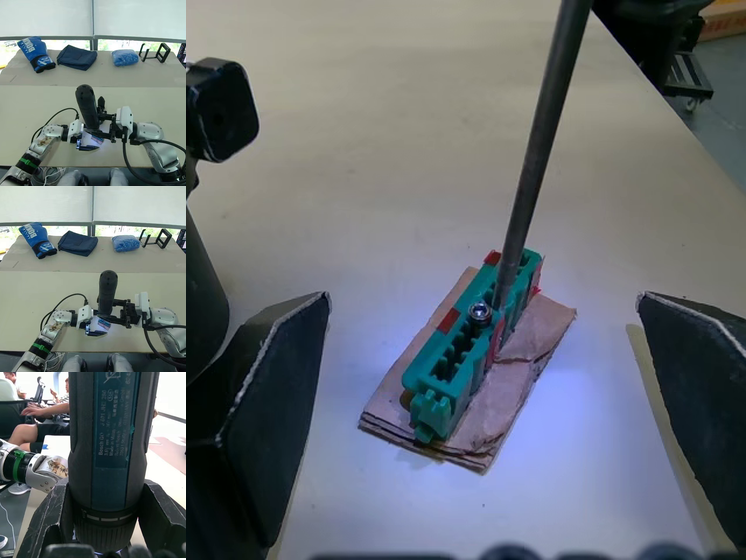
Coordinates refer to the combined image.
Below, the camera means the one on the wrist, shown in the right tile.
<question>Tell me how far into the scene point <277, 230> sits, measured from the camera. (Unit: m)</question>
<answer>0.128 meters</answer>
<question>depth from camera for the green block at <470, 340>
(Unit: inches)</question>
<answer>3.7 inches</answer>
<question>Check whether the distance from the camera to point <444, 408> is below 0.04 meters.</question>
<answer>no</answer>
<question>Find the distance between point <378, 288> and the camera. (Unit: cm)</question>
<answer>11.5 centimeters</answer>
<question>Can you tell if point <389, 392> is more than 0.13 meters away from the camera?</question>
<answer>no</answer>
